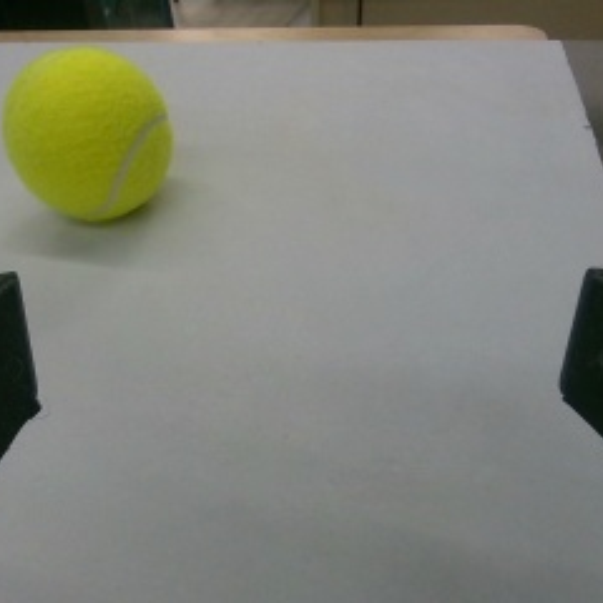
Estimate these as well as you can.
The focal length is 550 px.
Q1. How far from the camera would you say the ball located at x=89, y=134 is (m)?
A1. The ball located at x=89, y=134 is at a depth of 0.195 m.

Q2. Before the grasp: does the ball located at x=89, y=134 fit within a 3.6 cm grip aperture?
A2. no

